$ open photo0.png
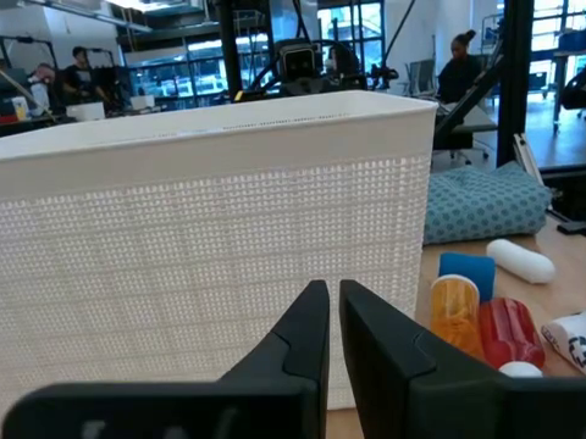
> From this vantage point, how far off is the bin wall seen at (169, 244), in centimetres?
Approx. 23.8 centimeters
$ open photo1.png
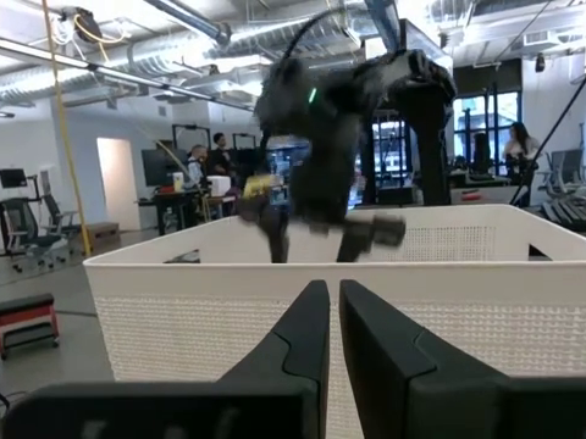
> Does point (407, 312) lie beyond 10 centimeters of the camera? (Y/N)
Y
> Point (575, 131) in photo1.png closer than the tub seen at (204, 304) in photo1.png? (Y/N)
N
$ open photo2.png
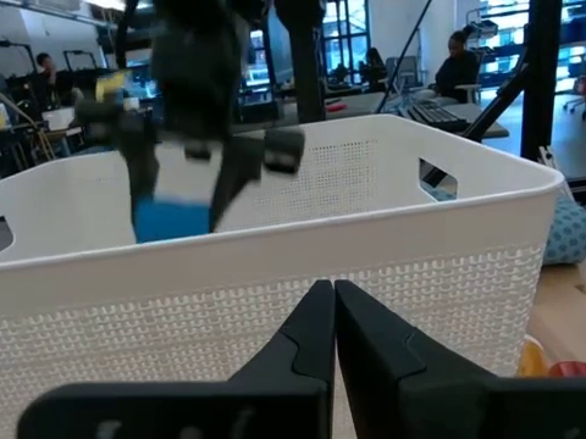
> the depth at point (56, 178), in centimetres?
Approx. 40.6 centimeters
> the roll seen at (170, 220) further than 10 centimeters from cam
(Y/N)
Y
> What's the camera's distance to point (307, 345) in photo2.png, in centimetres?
Approx. 6.9 centimeters
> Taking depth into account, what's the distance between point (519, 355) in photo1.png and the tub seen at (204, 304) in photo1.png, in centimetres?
Approx. 20.1 centimeters
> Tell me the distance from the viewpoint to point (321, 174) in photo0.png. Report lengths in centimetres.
Approx. 22.3 centimeters
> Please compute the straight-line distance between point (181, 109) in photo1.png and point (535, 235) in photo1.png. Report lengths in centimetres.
Approx. 562.0 centimeters
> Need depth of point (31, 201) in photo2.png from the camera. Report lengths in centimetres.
Approx. 36.6 centimeters
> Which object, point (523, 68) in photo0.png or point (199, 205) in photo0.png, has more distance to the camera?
Point (523, 68) in photo0.png
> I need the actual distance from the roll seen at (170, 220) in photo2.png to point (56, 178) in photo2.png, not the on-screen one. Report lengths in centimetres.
Approx. 18.4 centimeters
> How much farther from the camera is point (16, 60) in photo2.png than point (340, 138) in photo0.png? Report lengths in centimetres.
414.8 centimeters
